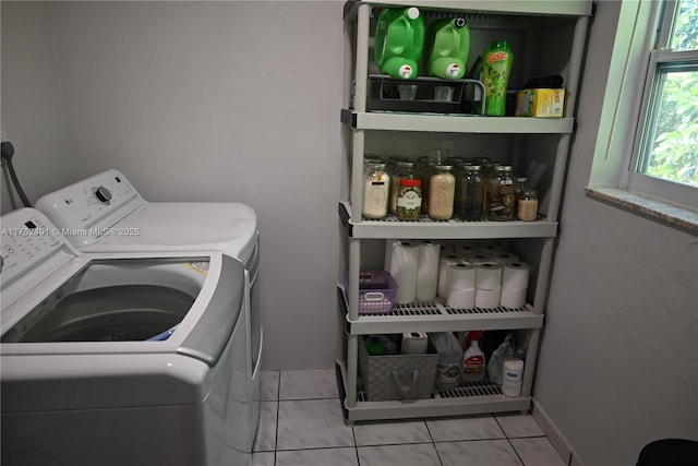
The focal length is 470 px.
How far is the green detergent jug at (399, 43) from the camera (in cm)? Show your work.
Endpoints: (399, 7), (399, 79)
True span ≈ 25.9 cm
Apparent span = 79 − 7 = 72 px
Distance from the camera = focal length × true span / apparent span = 470 × 25.9 / 72 = 169.1 cm
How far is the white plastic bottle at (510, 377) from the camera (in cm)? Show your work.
Endpoints: (513, 358), (510, 397)
True span ≈ 17.9 cm
Apparent span = √((513 − 510)² + (397 − 358)²) = 39 px
Distance from the camera = focal length × true span / apparent span = 470 × 17.9 / 39 = 215.7 cm
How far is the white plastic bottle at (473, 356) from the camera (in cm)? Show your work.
Endpoints: (476, 330), (472, 382)
True span ≈ 24.4 cm
Apparent span = √((476 − 472)² + (382 − 330)²) = 52 px
Distance from the camera = focal length × true span / apparent span = 470 × 24.4 / 52 = 220.5 cm
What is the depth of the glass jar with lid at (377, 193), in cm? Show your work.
Endpoints: (378, 160), (374, 219)
True span ≈ 23.6 cm
Apparent span = √((378 − 374)² + (219 − 160)²) = 59 px
Distance from the camera = focal length × true span / apparent span = 470 × 23.6 / 59 = 188.0 cm
